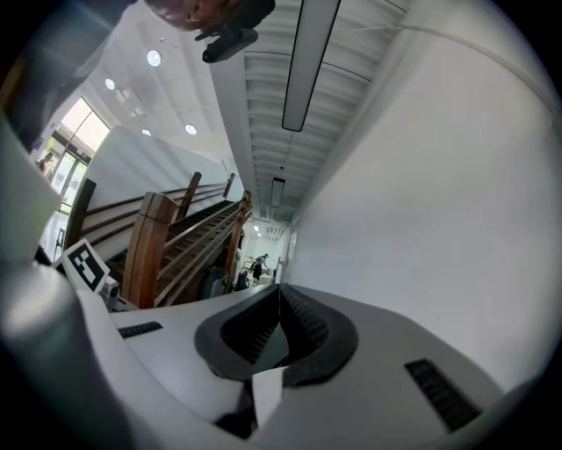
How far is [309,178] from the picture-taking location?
91.73 inches

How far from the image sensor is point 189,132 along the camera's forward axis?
2048 mm

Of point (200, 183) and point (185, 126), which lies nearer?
point (185, 126)

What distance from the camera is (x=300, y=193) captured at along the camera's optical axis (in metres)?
2.934

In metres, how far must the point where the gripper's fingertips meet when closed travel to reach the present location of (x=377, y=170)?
0.876

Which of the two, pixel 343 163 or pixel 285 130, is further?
pixel 285 130

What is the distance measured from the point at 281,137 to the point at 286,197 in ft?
5.808

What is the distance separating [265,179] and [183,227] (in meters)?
2.137

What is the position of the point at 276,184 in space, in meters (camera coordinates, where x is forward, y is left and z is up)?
(2.118, 0.077, 0.602)

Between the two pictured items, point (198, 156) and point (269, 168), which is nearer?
point (269, 168)

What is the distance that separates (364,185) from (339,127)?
36.77 inches

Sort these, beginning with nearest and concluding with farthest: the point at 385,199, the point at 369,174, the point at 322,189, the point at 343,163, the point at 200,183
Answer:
1. the point at 385,199
2. the point at 369,174
3. the point at 343,163
4. the point at 322,189
5. the point at 200,183

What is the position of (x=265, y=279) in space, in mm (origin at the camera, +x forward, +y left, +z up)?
(3853, 469, -1797)

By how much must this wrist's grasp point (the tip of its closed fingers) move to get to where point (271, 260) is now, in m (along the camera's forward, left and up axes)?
(3.680, 0.261, -1.122)

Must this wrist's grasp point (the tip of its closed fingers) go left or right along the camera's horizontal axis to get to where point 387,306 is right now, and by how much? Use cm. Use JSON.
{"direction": "right", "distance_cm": 45.4}

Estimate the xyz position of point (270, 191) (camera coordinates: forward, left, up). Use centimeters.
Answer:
(311.3, 26.0, 71.2)

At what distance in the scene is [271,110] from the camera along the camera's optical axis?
1.202 metres

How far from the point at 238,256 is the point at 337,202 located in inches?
115.16

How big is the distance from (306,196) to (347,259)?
1.997 m

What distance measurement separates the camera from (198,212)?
3.161 meters

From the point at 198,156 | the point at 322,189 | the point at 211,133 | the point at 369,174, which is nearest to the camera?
the point at 369,174

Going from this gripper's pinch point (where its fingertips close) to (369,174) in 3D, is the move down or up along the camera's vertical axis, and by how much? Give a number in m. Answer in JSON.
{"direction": "up", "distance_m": 0.353}

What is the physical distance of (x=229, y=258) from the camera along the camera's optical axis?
2605 millimetres

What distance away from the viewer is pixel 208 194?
3.675 meters

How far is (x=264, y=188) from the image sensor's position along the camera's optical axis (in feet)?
9.938

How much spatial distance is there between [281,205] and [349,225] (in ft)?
8.878

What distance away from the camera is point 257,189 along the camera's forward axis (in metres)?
3.106
